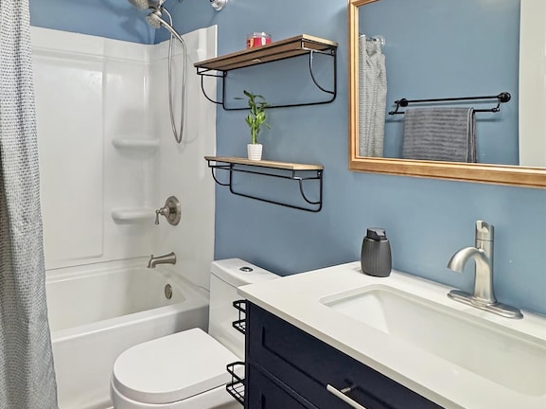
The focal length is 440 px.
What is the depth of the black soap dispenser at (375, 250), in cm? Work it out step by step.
Edges: (376, 228), (376, 277)
Physical size ≈ 14.7 cm
Size in the image = 277 − 228 = 49 px
Distance = focal length × physical size / size in the image = 440 × 14.7 / 49 = 132.0 cm
